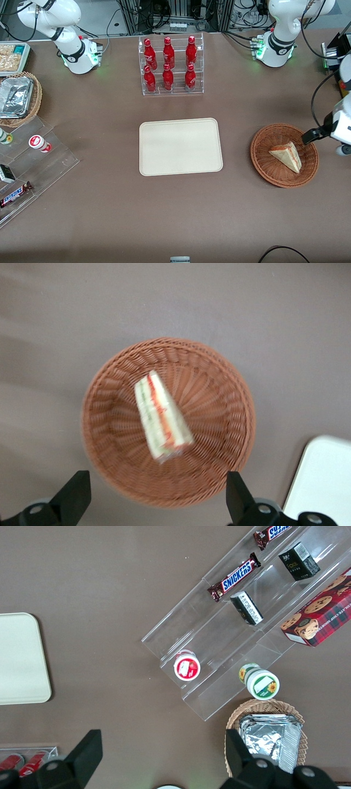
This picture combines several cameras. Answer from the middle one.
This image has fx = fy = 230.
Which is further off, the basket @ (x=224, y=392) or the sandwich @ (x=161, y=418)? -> the basket
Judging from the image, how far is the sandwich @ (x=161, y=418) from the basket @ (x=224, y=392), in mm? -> 137 mm
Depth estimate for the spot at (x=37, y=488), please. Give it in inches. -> 18 in
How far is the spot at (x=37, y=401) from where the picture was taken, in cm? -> 44 cm
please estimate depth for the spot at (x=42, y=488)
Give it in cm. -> 46 cm
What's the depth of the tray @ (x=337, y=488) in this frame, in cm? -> 45 cm
